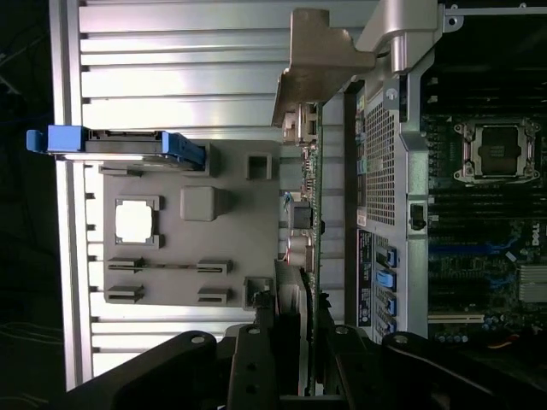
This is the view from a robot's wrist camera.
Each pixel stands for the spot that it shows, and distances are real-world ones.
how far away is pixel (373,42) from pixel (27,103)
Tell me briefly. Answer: The estimated distance from pixel (373,42) to pixel (27,103) is 1.44 m.
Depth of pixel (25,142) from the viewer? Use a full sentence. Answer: From the viewpoint of this photo, pixel (25,142) is 1.27 m away.
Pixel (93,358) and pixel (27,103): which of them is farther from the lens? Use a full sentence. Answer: As for pixel (93,358) and pixel (27,103), the farther away is pixel (27,103).
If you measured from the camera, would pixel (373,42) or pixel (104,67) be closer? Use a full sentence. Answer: For pixel (373,42) versus pixel (104,67), closer to the camera is pixel (373,42).
